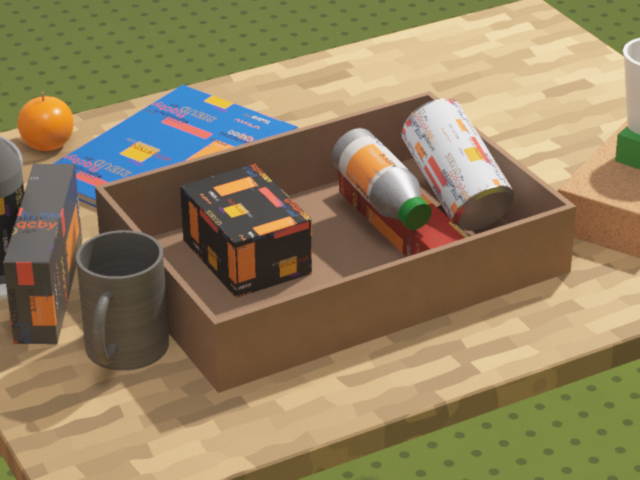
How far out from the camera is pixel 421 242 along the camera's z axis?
1759 millimetres

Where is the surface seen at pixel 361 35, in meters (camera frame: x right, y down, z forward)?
(0.088, -0.432, 3.898)

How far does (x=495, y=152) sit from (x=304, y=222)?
0.729 ft

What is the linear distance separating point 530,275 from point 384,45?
51.4 centimetres

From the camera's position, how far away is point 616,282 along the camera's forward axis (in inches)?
69.47

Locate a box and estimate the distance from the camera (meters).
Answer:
(246,230), 1.725 meters

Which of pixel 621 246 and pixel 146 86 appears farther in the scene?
pixel 146 86

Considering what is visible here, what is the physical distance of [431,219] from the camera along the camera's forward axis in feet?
5.87

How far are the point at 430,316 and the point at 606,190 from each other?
23.5cm

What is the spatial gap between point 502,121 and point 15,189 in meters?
0.58

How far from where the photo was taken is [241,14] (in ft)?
13.08

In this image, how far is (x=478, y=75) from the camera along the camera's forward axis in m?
2.11

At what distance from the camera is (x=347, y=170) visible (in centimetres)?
180.5

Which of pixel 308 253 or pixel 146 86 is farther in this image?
pixel 146 86

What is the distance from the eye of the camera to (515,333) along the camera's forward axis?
66.83 inches

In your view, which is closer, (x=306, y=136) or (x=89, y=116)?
(x=306, y=136)

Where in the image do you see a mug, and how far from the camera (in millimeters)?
[123, 302], 1615 millimeters

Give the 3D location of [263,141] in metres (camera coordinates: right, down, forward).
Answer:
(-0.057, -0.099, 1.845)

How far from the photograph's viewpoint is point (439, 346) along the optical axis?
66.22 inches
